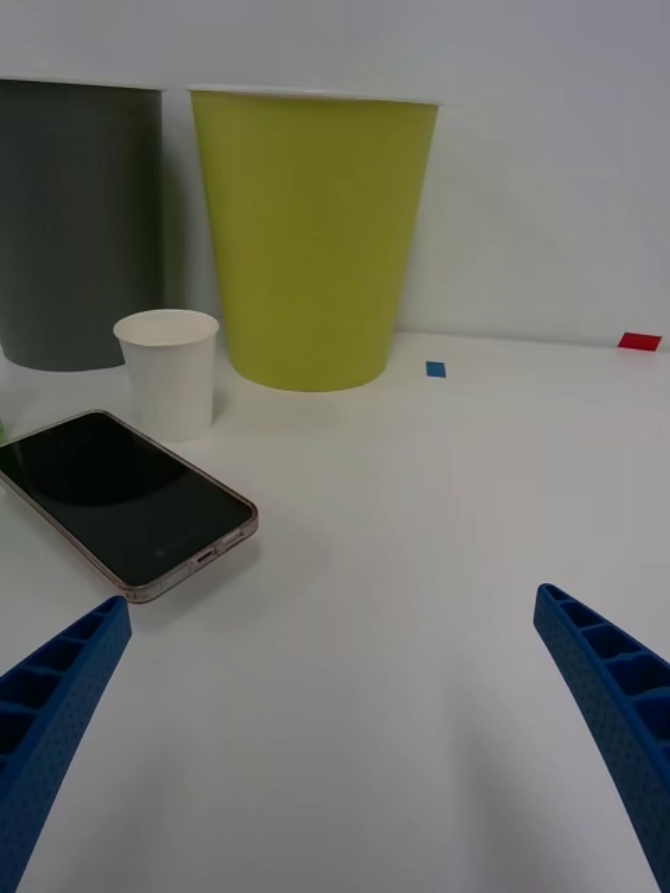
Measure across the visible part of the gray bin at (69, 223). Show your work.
True size ≈ 22.8 cm
Opposite edges: (83, 85), (83, 370)
Size in the image = 370 − 85 = 285 px
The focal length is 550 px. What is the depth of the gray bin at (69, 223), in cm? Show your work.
Distance = focal length × true size / size in the image = 550 × 22.8 / 285 = 44.0 cm
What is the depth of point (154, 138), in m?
0.463
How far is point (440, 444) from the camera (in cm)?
42.9
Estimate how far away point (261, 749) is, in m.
0.218
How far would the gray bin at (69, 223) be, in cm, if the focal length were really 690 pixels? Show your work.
Distance = focal length × true size / size in the image = 690 × 22.8 / 285 = 55.2 cm
